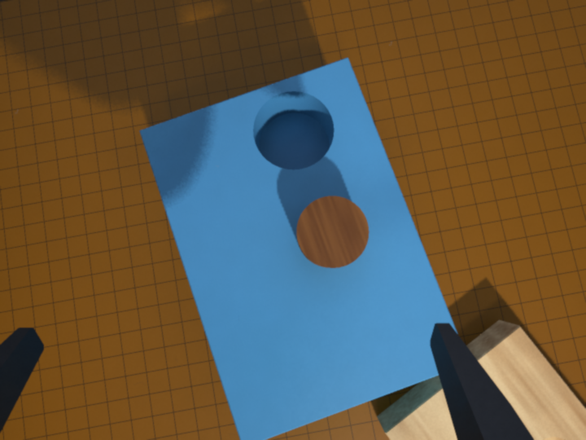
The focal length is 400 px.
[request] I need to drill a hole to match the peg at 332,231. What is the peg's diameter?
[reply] 3 centimetres
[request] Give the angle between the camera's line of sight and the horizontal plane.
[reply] 84 deg
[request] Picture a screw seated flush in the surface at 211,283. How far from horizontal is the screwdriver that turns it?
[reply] 90 deg
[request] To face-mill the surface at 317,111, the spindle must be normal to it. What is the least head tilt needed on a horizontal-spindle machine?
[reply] 0 deg
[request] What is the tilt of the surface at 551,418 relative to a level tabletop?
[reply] 0 deg
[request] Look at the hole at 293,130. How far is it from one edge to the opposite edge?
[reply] 3 centimetres
